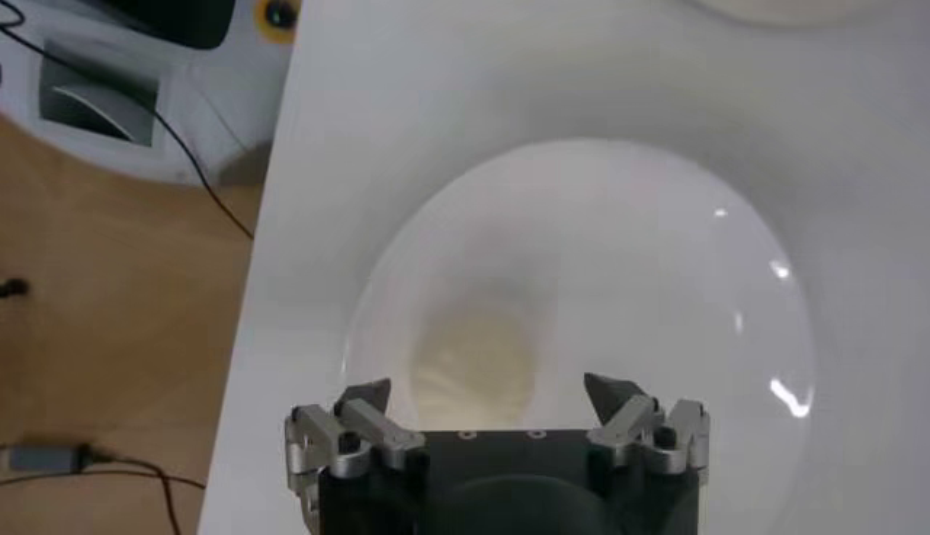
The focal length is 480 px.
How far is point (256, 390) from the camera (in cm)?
30.3
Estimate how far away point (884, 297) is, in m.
0.35
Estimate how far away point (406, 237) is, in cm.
28.9
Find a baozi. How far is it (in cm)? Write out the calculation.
Position in the image: (472, 364)
Edge pixels: (411, 367), (535, 367)
Apparent span = 535 - 411 = 124 px
True span: about 8.1 cm
Depth = focal length * true span / apparent span = 480 * 8.1 / 124 = 31.4 cm
